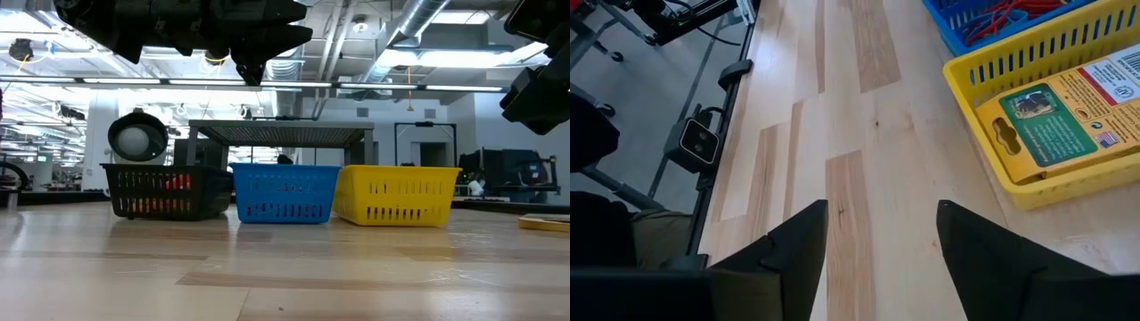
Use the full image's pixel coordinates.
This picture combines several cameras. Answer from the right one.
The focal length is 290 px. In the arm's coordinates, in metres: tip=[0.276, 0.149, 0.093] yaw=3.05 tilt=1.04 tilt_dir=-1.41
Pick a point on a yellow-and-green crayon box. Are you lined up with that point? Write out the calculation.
Yellow-and-green crayon box: at (1055, 120)
Spot straight below the gripper: (935, 278)
Gap right in the image ~ 0.099 m
Gap up in the image ~ 0.084 m
Image right, in the arm's axes = (cos(yaw), sin(yaw)) = (cos(3.05), sin(3.05)) = (-0.996, 0.091)
Image up, in the arm's axes = (-sin(yaw), cos(yaw)) = (-0.091, -0.996)
Move = gap right * image right + gap up * image up = 0.099 * (-0.996, 0.091) + 0.084 * (-0.091, -0.996) = (-0.106, -0.075) m
Goal = tip + move = (0.276, 0.149) + (-0.106, -0.075) = (0.170, 0.074) m
Length of the move = sqrt((-0.106)**2 + (-0.075)**2) = 0.130 m
Lined up (within 0.02 m)? 0.130 >= 0.02, so no
